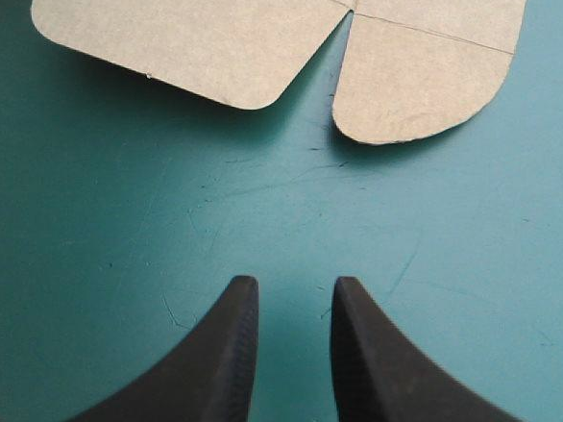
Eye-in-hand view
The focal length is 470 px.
What's the depth to the spot at column 381, row 338? No need to be exact. Spell it out.

Nine centimetres.

Work out how far the spot at column 225, row 304 is from the camera's viewpoint. No need to be exact. Spell it out.

Ten centimetres.

State how much farther from the camera the spot at column 415, row 321 is than the spot at column 369, row 385. No need to be exact. Spell it out.

Thirteen centimetres.

From the spot at column 369, row 385, how far is the spot at column 194, row 344? No need to be exact. Spell it out.

Three centimetres.

